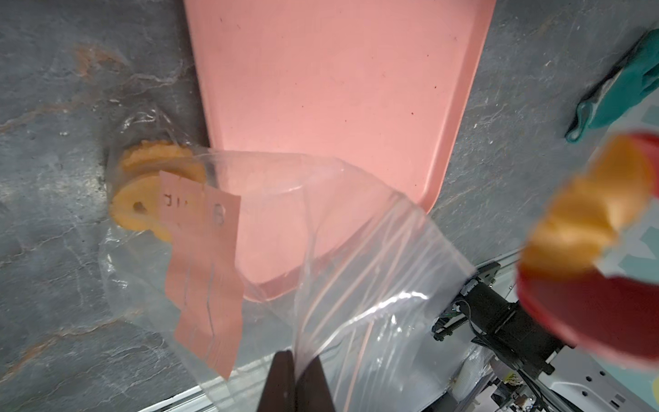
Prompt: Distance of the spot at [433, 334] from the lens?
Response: 61.9 centimeters

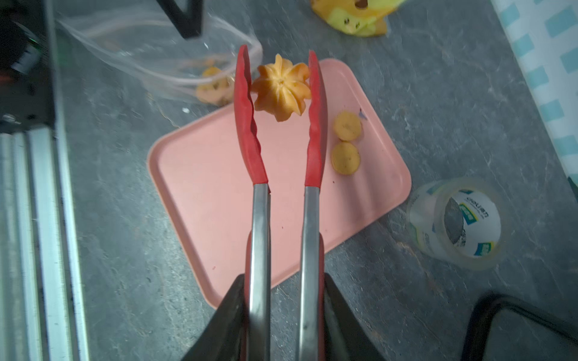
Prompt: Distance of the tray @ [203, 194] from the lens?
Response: 26.3 centimeters

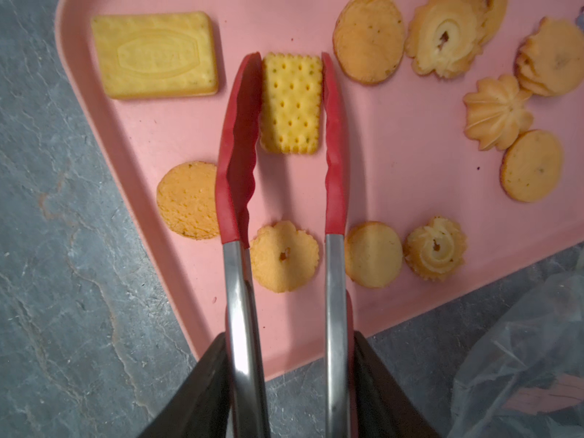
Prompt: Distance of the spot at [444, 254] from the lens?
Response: 16.2 centimeters

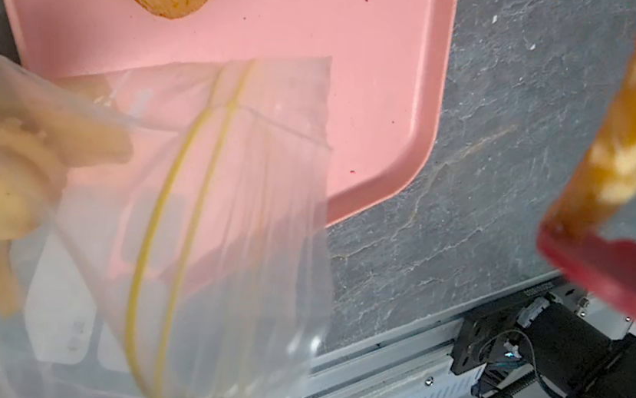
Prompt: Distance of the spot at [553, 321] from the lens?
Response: 56.1 centimeters

